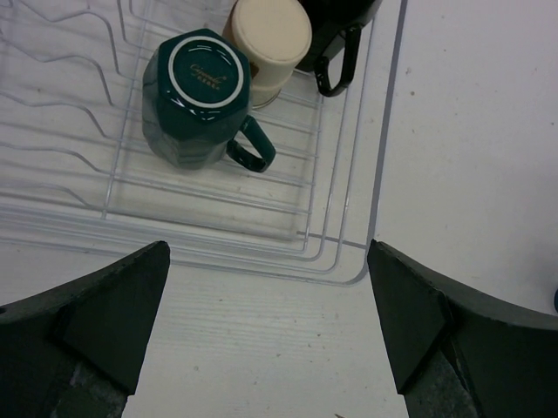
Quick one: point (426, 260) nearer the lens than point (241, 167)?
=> No
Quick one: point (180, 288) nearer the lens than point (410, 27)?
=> Yes
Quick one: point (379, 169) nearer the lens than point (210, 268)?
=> No
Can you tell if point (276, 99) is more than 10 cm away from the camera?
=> Yes
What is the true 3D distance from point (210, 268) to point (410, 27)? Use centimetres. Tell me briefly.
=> A straight line from point (210, 268) to point (410, 27) would be 38.0 cm long.
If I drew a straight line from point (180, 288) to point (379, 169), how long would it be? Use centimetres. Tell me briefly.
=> The distance of point (180, 288) from point (379, 169) is about 26.1 cm.
